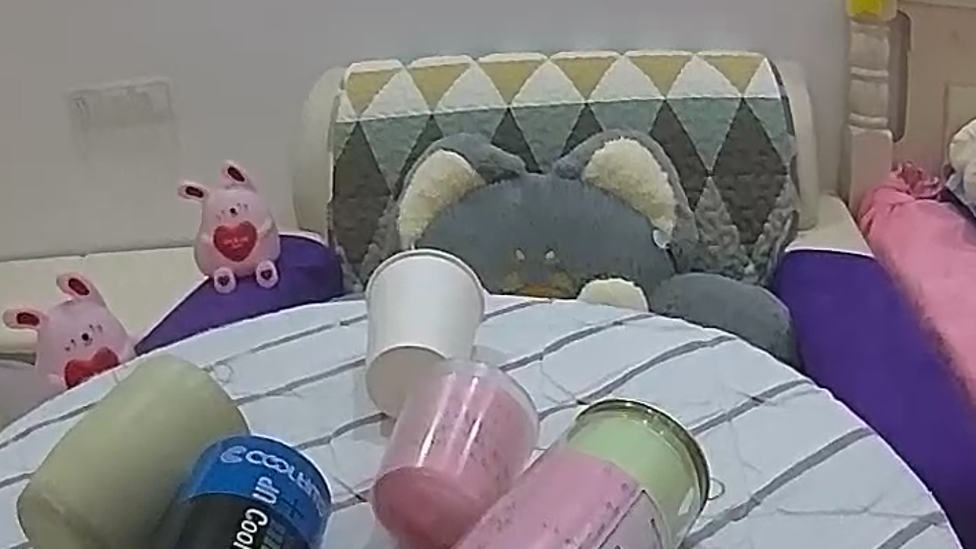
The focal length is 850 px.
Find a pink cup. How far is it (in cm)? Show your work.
Location: (466, 428)
Opposite edges: (386, 527), (510, 379)
Size in pixels = √((510 - 386)² + (527 - 379)²) = 193 px
Physical size ≈ 8.5 cm
Depth = focal length × physical size / size in pixels = 850 × 8.5 / 193 = 37.4 cm
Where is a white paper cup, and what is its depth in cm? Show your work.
Location: (428, 299)
Opposite edges: (367, 332), (476, 331)
Size in pixels = √((476 - 367)² + (332 - 331)²) = 109 px
Physical size ≈ 6.1 cm
Depth = focal length × physical size / size in pixels = 850 × 6.1 / 109 = 47.6 cm
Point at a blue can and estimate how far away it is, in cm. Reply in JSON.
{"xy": [253, 509], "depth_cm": 31.7}
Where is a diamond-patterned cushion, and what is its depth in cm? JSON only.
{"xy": [718, 107], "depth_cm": 108.1}
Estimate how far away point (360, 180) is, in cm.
119.1
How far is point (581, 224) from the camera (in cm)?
100.6
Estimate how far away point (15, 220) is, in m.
1.631
